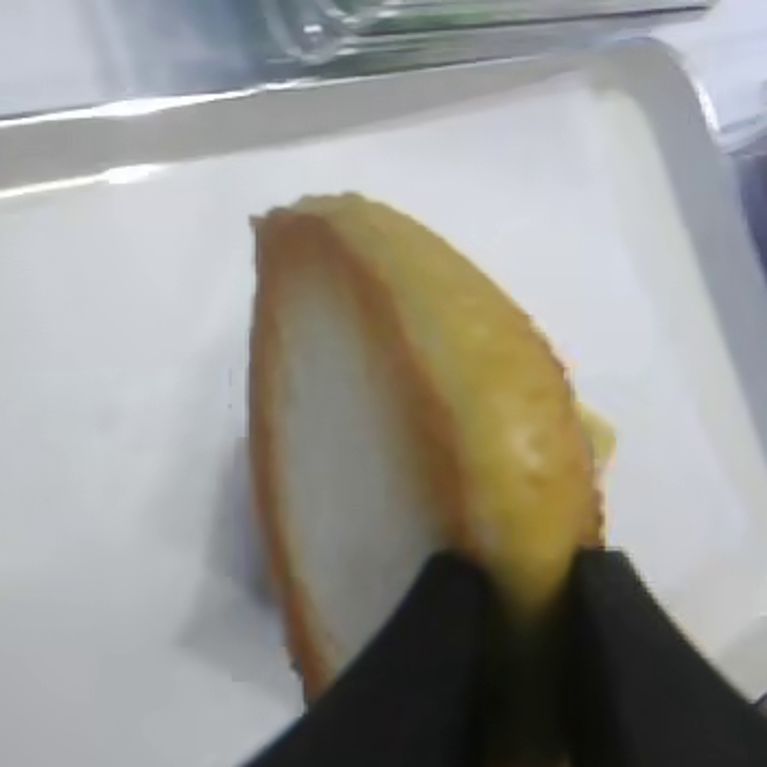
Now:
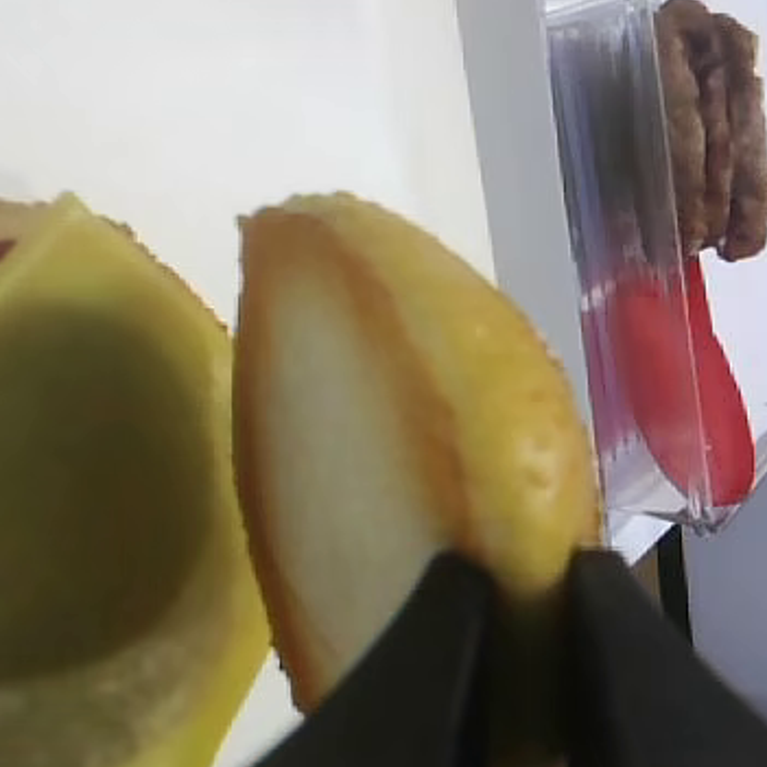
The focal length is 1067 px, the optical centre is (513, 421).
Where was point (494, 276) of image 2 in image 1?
[722, 334]
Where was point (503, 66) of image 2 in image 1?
[698, 185]
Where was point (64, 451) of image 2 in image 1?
hidden
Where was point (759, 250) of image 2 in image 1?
out of view
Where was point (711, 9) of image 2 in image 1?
out of view
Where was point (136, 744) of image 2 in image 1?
hidden
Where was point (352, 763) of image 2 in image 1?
on the gripper
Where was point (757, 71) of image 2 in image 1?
out of view
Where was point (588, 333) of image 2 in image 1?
out of view
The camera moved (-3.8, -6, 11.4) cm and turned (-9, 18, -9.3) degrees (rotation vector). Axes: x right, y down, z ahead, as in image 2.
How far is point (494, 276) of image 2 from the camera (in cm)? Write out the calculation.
Match in image 1: (722, 334)
Lens distortion: small
Without the rotation = (722, 334) rotated by (9, -18, 9.3) degrees = (411, 172)
Parallax in y = 172 - 276 = -104 px
Pixels from centre = 172 - 421 = -249 px
Depth = (focal length * move down - pixels from centre * move ahead) / parallax = (1067 * (-6) - (-249) * 11.4) / (-104) = (-6402 - (-2838.6)) / (-104) = -3563.4 / (-104) = 34.3 cm
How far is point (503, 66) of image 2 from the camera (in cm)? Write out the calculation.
Match in image 1: (698, 185)
Lens distortion: small
Without the rotation = (698, 185) rotated by (9, -18, 9.3) degrees = (413, 12)
Parallax in x = 413 - 503 = -90 px
Pixels from centre = 413 - 513 = -100 px
Depth = (focal length * move right - pixels from centre * move ahead) / parallax = (1067 * (-3.8) - (-100) * 11.4) / (-90) = (-4054.6 - (-1140)) / (-90) = -2914.6 / (-90) = 32.4 cm
